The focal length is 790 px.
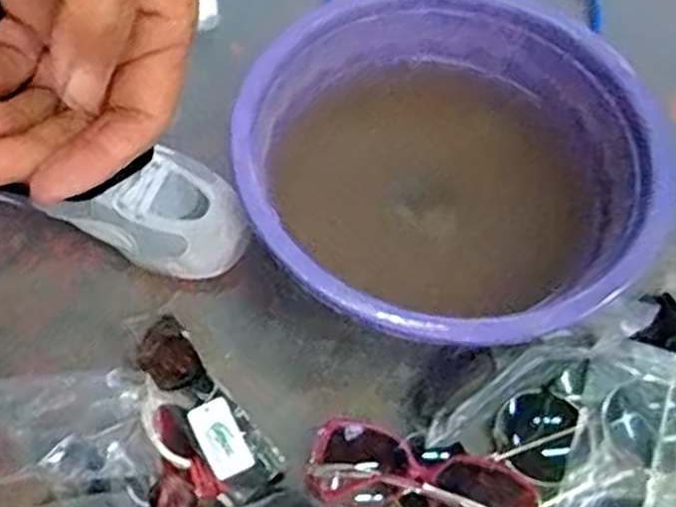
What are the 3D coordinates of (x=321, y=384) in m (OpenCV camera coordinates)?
(-0.014, 0.096, 0.590)

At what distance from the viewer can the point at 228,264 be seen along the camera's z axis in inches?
22.94

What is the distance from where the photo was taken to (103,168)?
0.218 meters

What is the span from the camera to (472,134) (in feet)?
2.158

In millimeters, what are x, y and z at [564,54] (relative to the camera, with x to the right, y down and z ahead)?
(171, -155, 641)

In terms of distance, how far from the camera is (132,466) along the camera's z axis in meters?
0.505

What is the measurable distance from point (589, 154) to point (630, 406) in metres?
0.197

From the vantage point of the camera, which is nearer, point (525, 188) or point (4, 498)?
point (4, 498)

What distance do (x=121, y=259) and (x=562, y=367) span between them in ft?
1.092

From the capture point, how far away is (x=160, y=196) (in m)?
0.579

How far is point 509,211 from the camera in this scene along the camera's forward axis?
0.643 metres

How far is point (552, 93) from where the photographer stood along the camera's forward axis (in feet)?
2.152

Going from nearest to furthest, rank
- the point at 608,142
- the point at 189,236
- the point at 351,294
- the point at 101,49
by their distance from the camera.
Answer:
the point at 101,49, the point at 351,294, the point at 189,236, the point at 608,142

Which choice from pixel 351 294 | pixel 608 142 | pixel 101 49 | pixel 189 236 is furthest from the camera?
pixel 608 142

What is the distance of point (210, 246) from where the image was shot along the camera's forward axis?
57.8 centimetres

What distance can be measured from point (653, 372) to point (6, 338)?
468 millimetres

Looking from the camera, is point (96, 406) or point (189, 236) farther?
point (189, 236)

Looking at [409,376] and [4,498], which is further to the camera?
[409,376]

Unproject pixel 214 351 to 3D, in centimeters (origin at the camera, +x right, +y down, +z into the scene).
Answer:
(-9.4, 7.4, 58.8)

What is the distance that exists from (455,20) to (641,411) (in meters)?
0.325

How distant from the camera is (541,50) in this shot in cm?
65.0

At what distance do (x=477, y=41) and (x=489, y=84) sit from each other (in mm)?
37

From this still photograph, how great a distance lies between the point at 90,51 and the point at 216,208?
1.278 ft
